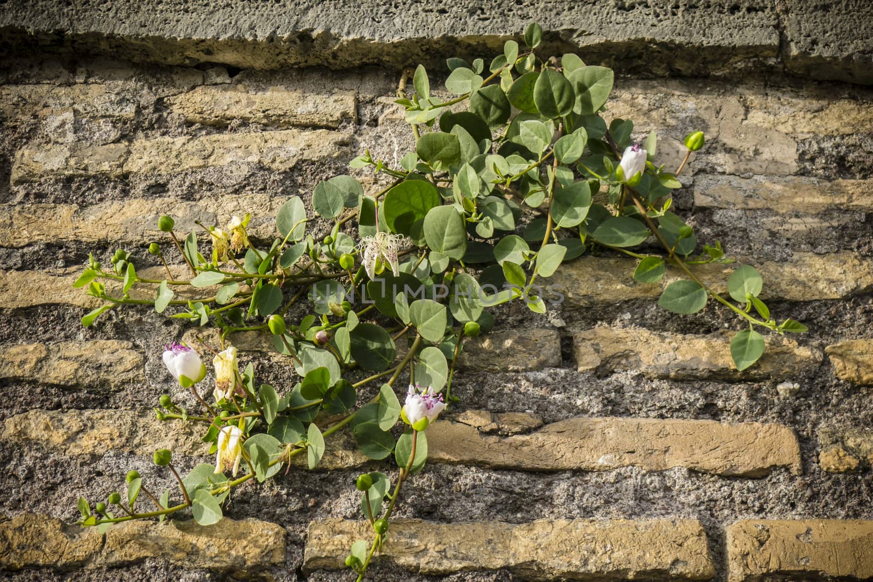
Operator: Work out how far the white flower at pixel 225,373 is from the round green leaf at pixel 445,232. (Unit: centimeters)
Robot: 18 centimetres
Operator: Work out how far the stone brick at pixel 624,446 is from the green leaf at pixel 621,232. (Unit: centimeters)
Robot: 15 centimetres
Operator: Work out how far point 739,42 is from point 359,90. (Unit: centimeters)
Robot: 30 centimetres
Operator: Work out how far point 693,45 is from point 340,121. (Unit: centimeters)
Robot: 28 centimetres
Operator: Give me the depth of the green leaf at pixel 621,232. (Unit: centimeters)
Robot: 68 centimetres
Operator: I'd like the distance from the camera to the stone brick at pixel 624,446. (Unit: centimeters)
Robot: 64 centimetres
Operator: distance from camera to the round green leaf at pixel 445,232 in centimeters?
Robot: 66 centimetres
